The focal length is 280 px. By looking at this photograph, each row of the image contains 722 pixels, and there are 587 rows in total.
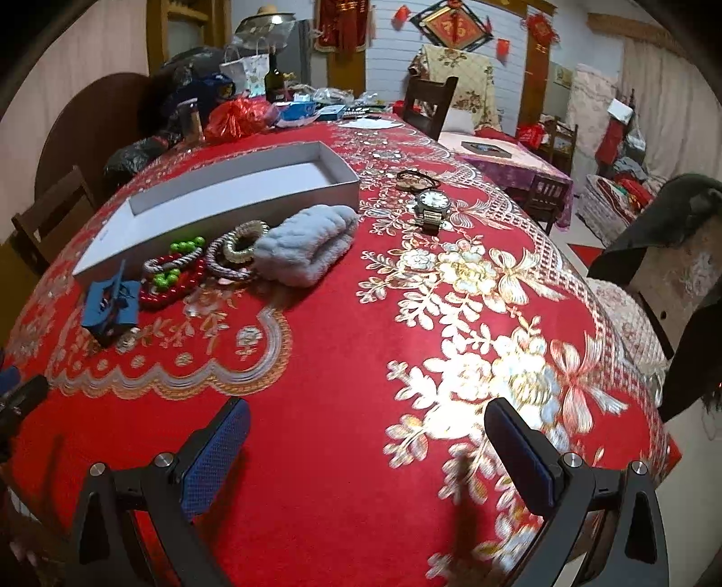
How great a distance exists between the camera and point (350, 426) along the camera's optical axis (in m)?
0.13

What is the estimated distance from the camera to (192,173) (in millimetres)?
327

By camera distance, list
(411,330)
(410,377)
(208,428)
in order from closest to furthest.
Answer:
1. (208,428)
2. (410,377)
3. (411,330)

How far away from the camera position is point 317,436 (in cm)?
12.5

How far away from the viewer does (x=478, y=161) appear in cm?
145.5

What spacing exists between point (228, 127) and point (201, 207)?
524 mm

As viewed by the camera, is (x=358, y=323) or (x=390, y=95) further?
(x=390, y=95)

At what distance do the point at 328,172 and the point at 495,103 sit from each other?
3.12 meters

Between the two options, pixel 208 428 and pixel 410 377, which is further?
pixel 410 377

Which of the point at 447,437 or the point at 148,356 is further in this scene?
the point at 148,356

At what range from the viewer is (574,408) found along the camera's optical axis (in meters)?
0.13

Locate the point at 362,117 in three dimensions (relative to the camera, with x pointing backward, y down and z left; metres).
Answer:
(-0.712, -0.646, 0.003)

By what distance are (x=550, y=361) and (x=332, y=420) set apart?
13.9 cm

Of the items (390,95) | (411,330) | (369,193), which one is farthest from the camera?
(390,95)

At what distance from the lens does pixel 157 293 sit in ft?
0.64

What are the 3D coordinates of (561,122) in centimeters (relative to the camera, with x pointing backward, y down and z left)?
(-187.1, -220.0, -218.5)

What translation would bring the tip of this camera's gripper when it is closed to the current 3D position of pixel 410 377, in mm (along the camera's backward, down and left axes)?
(-17, -7, -24)

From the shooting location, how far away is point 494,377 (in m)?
0.14

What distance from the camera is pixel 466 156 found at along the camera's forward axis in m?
1.45

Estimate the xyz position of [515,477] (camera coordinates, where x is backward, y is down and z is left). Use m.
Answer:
(-0.076, 0.055, -0.053)

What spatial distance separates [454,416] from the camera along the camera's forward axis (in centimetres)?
13.0

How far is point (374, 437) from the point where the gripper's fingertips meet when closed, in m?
0.02

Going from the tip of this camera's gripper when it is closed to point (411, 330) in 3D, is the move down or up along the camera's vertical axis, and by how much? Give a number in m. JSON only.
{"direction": "up", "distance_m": 0.031}

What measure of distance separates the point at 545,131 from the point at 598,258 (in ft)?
8.21

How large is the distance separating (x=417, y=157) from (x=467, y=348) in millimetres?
383

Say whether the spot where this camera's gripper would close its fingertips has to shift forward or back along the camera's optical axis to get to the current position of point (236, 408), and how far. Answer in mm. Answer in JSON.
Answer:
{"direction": "back", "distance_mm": 31}

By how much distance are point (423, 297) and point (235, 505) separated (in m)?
0.17
